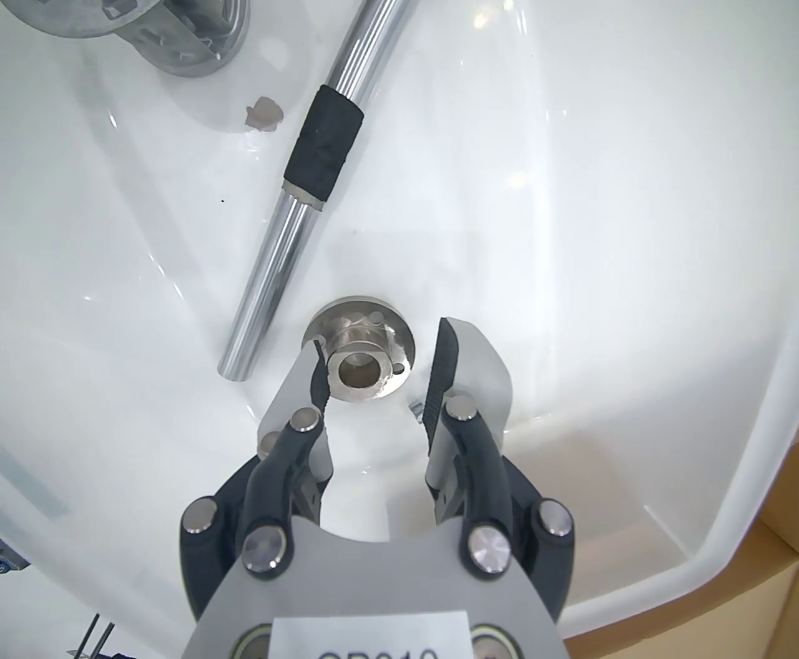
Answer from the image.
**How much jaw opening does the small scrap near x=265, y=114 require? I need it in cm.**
1.4

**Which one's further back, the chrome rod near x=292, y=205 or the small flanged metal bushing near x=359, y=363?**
small flanged metal bushing

